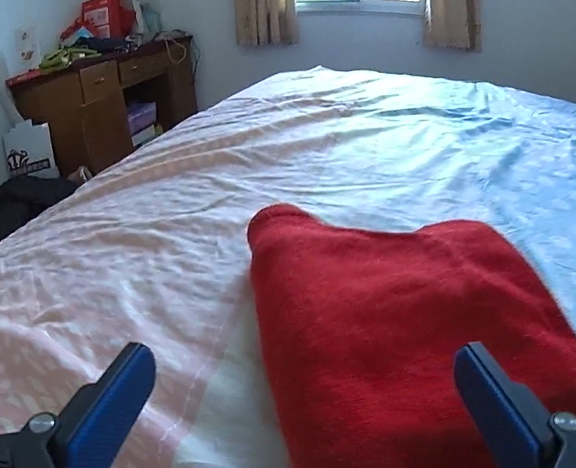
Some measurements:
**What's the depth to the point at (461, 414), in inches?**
About 5.2 in.

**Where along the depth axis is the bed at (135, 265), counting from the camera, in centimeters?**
Estimated at 30.6 cm.

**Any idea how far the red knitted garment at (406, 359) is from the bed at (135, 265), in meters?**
About 0.244 m apart.

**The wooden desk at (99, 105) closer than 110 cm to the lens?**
No.

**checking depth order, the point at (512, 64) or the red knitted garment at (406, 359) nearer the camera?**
The red knitted garment at (406, 359), by the look of it.

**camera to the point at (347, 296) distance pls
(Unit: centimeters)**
Roughly 20.7 cm from the viewpoint.

